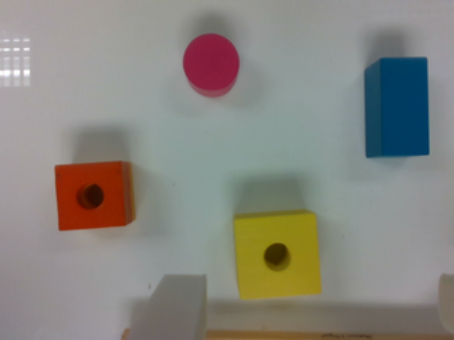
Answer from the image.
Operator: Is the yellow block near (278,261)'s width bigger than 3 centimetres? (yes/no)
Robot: yes
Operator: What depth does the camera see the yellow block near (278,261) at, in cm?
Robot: 28 centimetres
